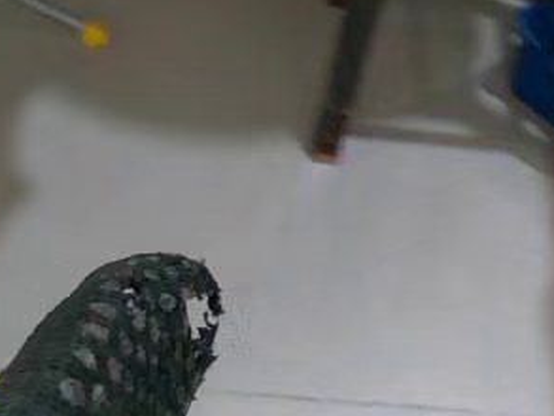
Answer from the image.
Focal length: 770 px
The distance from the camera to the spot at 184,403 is 93 mm.
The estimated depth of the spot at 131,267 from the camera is 90 mm.
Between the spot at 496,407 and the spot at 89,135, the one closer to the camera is the spot at 496,407.
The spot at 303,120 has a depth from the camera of 940 mm.
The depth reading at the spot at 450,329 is 779 mm.
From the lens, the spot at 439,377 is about 749 mm away.
